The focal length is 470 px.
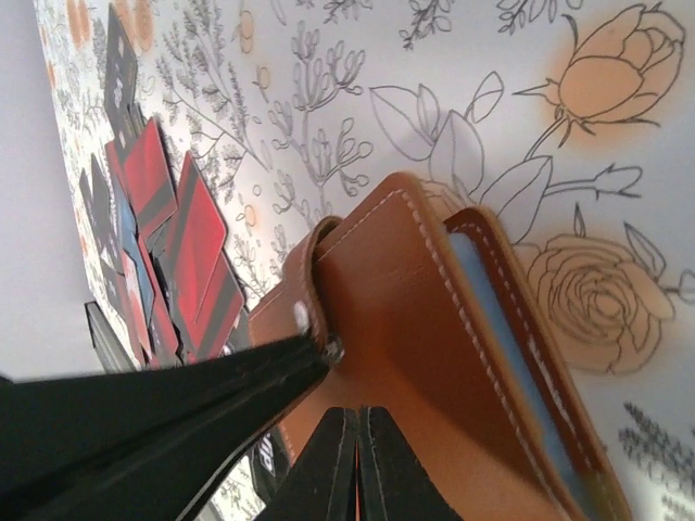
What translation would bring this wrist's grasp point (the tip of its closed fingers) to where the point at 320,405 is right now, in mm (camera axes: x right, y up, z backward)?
(-11, -8, -41)

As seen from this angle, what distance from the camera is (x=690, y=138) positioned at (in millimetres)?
67

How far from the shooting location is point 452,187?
4.11 inches

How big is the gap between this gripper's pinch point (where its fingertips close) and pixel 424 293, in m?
0.03

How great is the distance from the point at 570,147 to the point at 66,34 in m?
0.47

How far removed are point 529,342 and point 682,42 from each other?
0.06 metres

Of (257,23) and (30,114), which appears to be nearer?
(257,23)

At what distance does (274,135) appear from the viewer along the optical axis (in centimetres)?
16.2

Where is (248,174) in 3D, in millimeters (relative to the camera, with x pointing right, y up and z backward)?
(-39, 34, -185)

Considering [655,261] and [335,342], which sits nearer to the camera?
[655,261]

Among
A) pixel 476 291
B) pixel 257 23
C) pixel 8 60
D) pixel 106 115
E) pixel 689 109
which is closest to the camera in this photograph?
pixel 689 109

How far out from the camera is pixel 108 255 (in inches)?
18.71

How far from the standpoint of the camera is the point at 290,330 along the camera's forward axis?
13.7 cm

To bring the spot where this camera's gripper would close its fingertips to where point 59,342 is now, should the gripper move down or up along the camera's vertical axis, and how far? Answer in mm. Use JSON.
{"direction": "down", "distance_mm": 86}

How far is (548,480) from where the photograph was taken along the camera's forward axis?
0.08 m

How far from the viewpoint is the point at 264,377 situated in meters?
0.11

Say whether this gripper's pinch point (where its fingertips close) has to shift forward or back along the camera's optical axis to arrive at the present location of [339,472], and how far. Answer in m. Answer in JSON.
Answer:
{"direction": "back", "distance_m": 0.027}

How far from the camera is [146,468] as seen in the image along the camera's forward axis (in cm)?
8.8

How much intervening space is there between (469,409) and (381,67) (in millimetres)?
82

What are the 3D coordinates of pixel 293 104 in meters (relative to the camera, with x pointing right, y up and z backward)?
(-0.017, 0.050, -0.149)

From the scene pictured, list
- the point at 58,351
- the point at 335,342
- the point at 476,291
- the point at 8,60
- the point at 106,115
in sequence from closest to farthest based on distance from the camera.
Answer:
1. the point at 476,291
2. the point at 335,342
3. the point at 106,115
4. the point at 8,60
5. the point at 58,351

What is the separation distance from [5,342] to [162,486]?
708mm

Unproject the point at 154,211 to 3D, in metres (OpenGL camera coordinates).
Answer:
(-0.120, 0.031, -0.291)

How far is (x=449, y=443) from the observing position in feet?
0.32

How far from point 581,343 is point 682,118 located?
0.138 feet

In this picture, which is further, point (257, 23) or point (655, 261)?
point (257, 23)

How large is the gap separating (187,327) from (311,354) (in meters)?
0.19
